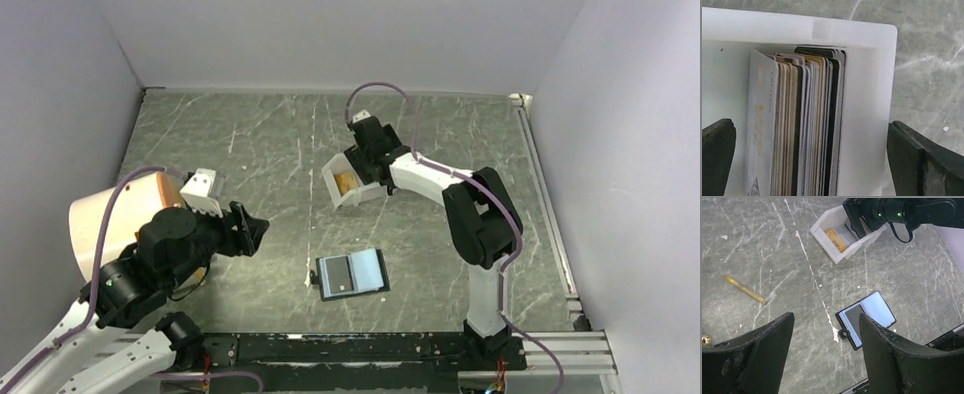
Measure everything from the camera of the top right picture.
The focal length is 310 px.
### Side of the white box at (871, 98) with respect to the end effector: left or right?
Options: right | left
right

